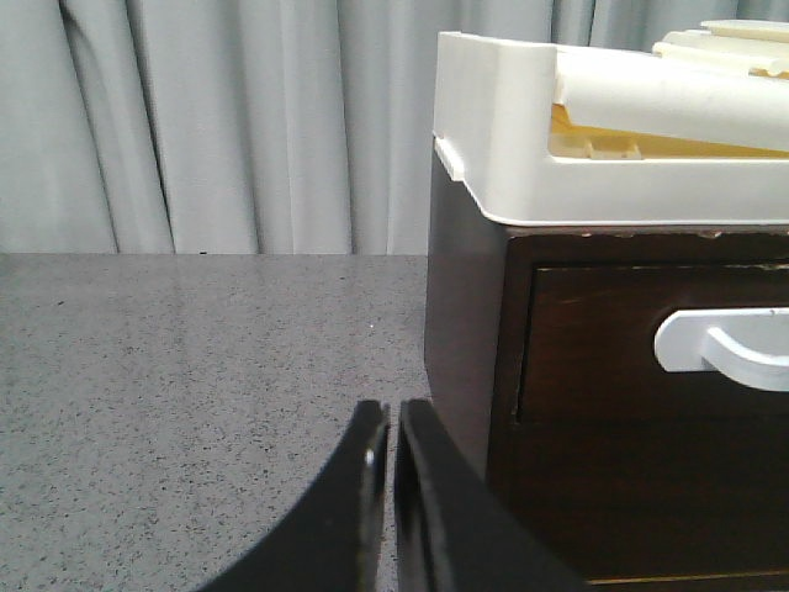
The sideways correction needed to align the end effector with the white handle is thirteen centimetres right.
